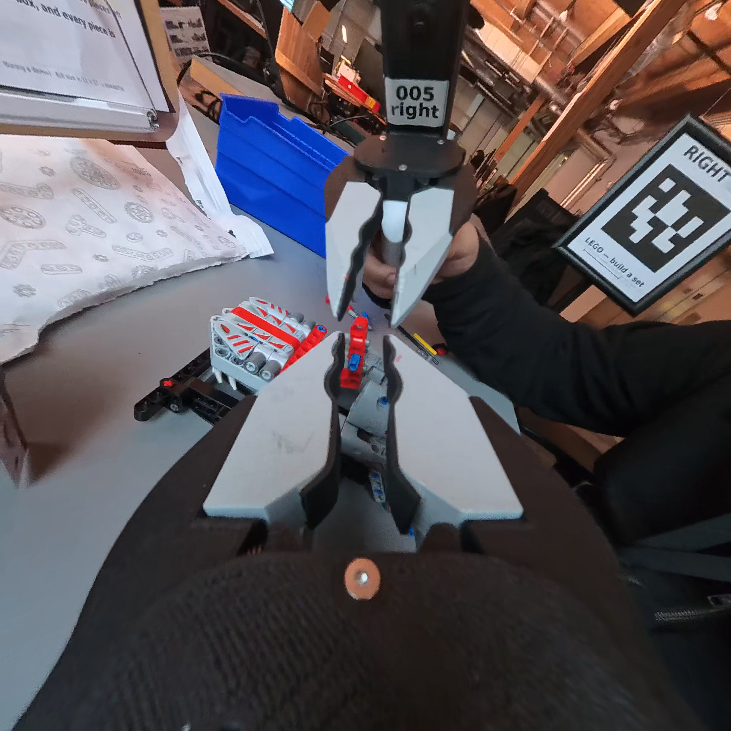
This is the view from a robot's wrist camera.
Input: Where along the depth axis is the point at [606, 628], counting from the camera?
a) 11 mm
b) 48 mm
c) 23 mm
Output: b) 48 mm
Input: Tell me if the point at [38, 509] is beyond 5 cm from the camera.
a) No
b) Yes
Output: b) Yes
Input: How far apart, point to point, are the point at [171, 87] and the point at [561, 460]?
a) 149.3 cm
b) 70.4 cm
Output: b) 70.4 cm
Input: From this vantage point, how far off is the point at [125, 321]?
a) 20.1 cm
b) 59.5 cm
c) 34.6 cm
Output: a) 20.1 cm
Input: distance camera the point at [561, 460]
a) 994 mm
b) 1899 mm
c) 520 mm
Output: c) 520 mm
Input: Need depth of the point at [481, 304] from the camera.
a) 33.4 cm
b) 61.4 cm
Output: a) 33.4 cm
